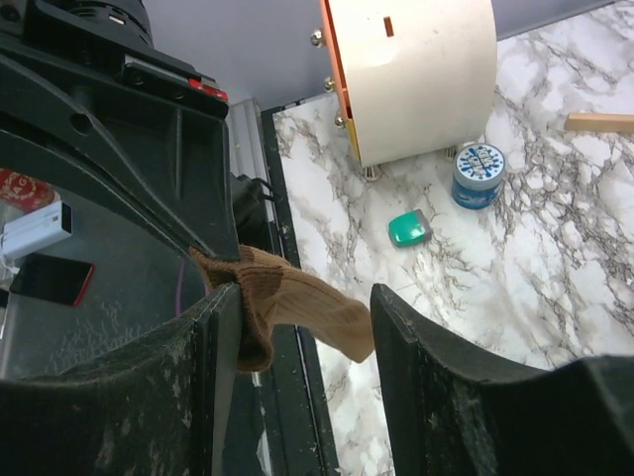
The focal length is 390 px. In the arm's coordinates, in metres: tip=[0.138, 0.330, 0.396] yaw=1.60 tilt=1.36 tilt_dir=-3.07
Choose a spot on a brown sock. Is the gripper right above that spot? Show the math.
Brown sock: pixel (280, 295)
Where the gripper would land: (380, 396)
Offset right in the image: about -0.019 m
Offset up in the image: about 0.011 m
Image right, in the arm's axes = (cos(yaw), sin(yaw)) = (cos(1.60), sin(1.60)) = (-0.029, 1.000)
Image up, in the arm's axes = (-sin(yaw), cos(yaw)) = (-1.000, -0.029)
Move = offset right * image right + offset up * image up = -0.019 * (-0.029, 1.000) + 0.011 * (-1.000, -0.029) = (-0.010, -0.019) m
Target = tip + move = (0.138, 0.330) + (-0.010, -0.019) = (0.128, 0.311) m
Distance to move = sqrt((-0.010)^2 + (-0.019)^2) = 0.021 m
Lined up (within 0.02 m)? 0.021 >= 0.02, so no
